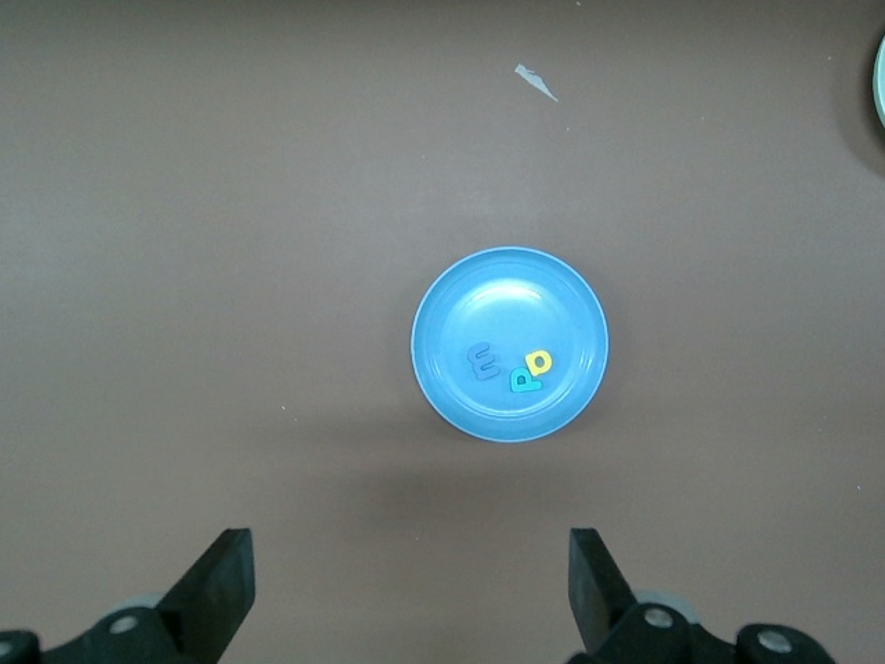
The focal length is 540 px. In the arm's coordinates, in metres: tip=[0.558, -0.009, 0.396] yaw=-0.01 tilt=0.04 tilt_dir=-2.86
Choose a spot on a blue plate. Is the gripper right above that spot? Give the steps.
Blue plate: pixel (508, 331)
Going straight down, the gripper lands at: (452, 360)
Error right in the image: about 0.058 m
Error up in the image: about 0.030 m
Image right, in the arm's axes = (cos(yaw), sin(yaw)) = (cos(-0.01), sin(-0.01)) = (1.000, -0.010)
Image up, in the arm's axes = (-sin(yaw), cos(yaw)) = (0.010, 1.000)
Move = error right * image right + error up * image up = 0.058 * (1.000, -0.010) + 0.030 * (0.010, 1.000) = (0.058, 0.029) m
Target = tip + move = (0.558, -0.009) + (0.058, 0.029) = (0.616, 0.020) m
Distance to move = sqrt(0.058^2 + 0.029^2) = 0.065 m
Lined up (within 0.02 m)? 0.065 >= 0.02, so no
